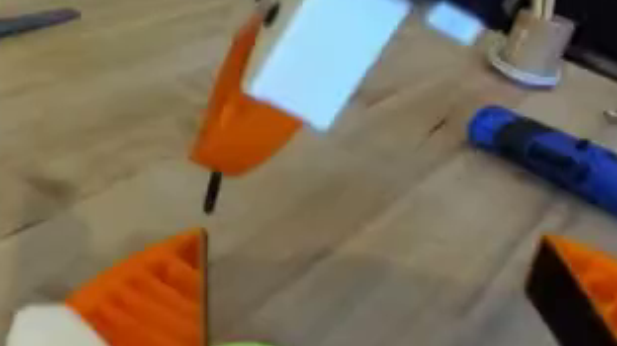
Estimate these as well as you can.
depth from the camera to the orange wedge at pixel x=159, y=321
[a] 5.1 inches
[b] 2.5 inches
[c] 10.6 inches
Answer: a
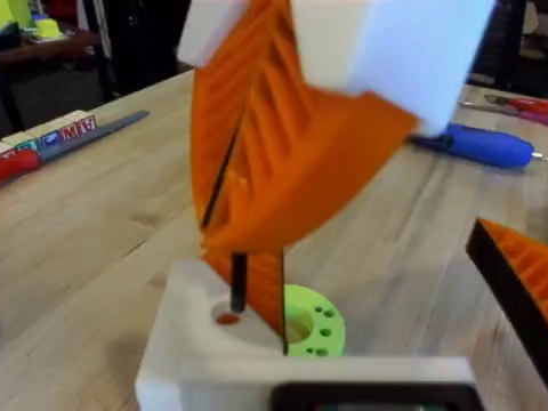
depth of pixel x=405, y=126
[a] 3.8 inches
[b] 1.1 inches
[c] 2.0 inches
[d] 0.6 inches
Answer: a
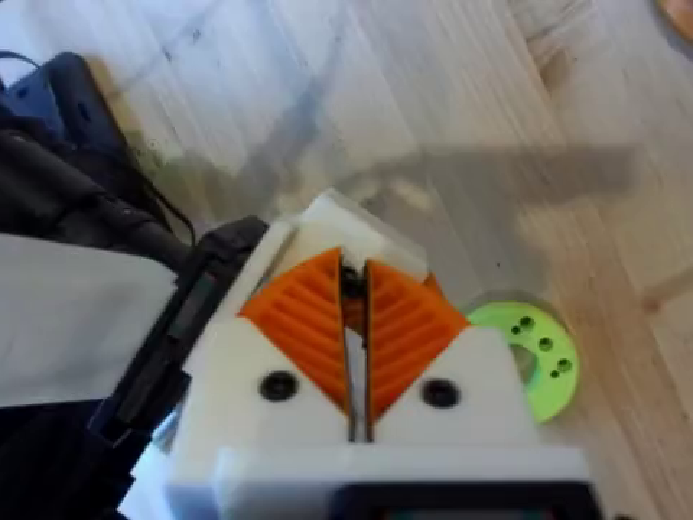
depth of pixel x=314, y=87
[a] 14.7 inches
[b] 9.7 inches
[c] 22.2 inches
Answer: a
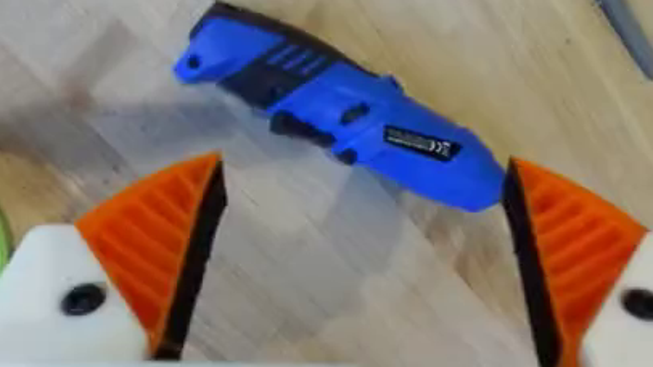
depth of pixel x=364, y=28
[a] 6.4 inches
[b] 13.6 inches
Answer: b
